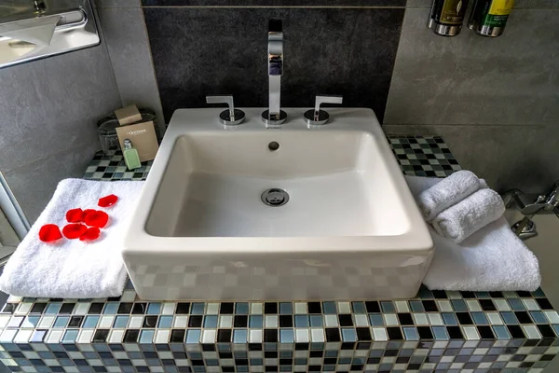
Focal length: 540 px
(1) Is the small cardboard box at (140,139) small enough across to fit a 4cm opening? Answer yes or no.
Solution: no
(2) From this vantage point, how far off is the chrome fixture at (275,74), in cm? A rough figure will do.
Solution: 93cm from the camera.
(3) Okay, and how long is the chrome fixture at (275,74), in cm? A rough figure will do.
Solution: 18cm or so.
